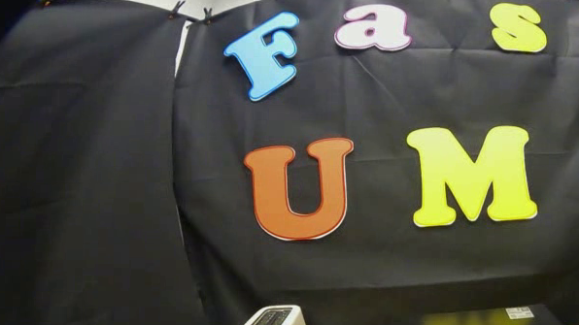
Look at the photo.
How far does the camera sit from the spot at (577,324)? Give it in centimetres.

That's 47.9cm.

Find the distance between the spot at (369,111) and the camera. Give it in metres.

0.847m, roughly.

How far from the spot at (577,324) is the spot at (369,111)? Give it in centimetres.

Approximately 97.3cm.

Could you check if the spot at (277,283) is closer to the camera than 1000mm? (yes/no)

yes

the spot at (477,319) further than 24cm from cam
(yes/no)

yes

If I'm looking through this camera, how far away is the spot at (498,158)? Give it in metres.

Around 0.679m.

